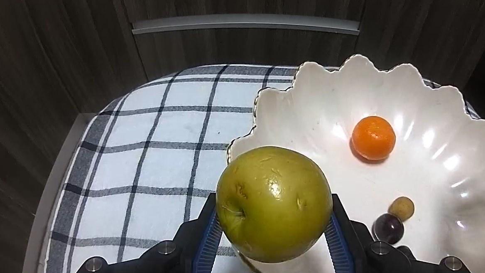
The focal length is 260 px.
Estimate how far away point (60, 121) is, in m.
0.692
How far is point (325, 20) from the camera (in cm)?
56.1
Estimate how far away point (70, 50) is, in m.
0.574
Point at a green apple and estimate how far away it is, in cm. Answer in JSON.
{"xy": [274, 205], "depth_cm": 8.1}
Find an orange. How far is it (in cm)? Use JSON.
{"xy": [373, 138], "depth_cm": 22.9}
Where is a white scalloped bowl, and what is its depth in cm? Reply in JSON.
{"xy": [445, 162], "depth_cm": 23.8}
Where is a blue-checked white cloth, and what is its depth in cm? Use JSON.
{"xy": [147, 164], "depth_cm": 24.1}
